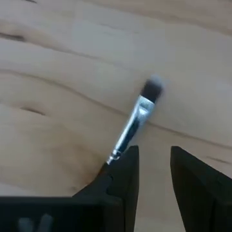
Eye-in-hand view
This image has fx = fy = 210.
In this wrist-cam shot, is the small brush @ (135,125) on the left or the right side of the fingers?
left
would 0.03m of forward travel leave the gripper short of the small brush @ (135,125)
no
Teleop check: in the wrist view, should I jog up or down to line up with the small brush @ (135,125), and how far? (in m)
0.010m up
